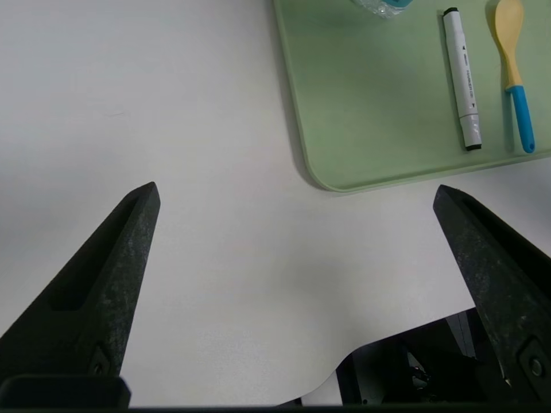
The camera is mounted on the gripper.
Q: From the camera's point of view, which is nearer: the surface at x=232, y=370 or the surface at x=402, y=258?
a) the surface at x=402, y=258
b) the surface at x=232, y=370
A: b
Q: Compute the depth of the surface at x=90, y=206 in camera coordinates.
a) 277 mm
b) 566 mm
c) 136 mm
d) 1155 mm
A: a
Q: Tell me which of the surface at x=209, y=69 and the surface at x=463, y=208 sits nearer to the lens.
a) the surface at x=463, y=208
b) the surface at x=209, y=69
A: a
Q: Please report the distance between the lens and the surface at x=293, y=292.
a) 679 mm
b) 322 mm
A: b
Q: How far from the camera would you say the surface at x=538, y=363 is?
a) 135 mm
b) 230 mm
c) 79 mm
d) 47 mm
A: c
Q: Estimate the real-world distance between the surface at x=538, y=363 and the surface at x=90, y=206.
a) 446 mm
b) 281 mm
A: b
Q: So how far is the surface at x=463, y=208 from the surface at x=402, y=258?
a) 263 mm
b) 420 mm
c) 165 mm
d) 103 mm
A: a
